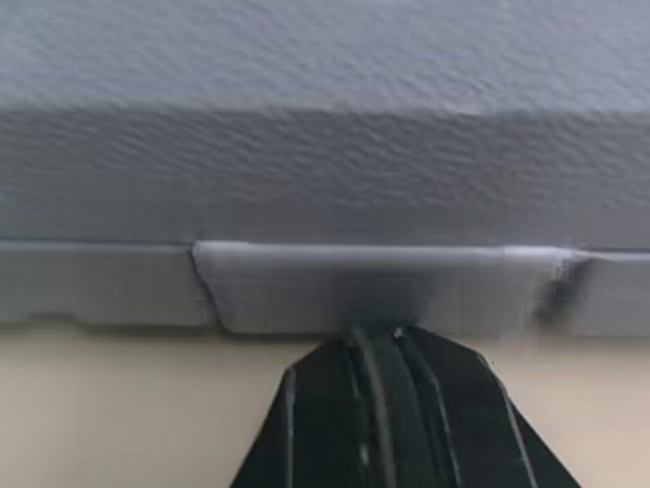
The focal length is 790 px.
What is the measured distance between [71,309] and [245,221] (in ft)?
0.096

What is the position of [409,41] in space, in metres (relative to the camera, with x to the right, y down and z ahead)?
(0.007, -0.018, 0.068)

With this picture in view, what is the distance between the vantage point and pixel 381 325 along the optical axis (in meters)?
0.089

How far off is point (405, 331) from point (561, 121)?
29 millimetres

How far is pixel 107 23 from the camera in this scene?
0.072 m

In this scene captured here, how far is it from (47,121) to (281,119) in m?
0.020

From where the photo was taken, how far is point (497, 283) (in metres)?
0.084

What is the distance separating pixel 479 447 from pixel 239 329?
3.9 centimetres

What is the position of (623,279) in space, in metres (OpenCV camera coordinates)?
(0.032, 0.004, 0.084)

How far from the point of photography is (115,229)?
0.079 m

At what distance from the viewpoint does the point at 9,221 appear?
0.258 ft

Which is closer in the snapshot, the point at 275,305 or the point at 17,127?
the point at 17,127

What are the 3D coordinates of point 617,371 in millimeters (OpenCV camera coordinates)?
(37, 16, 98)

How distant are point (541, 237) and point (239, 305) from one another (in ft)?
0.111

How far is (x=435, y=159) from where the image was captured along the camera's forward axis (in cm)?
6.8

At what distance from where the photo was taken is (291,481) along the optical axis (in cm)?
6.3

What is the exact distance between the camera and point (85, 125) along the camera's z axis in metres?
0.067

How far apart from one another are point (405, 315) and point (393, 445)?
0.080ft

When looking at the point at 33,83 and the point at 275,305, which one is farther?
the point at 275,305

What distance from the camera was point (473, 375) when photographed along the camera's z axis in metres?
0.073
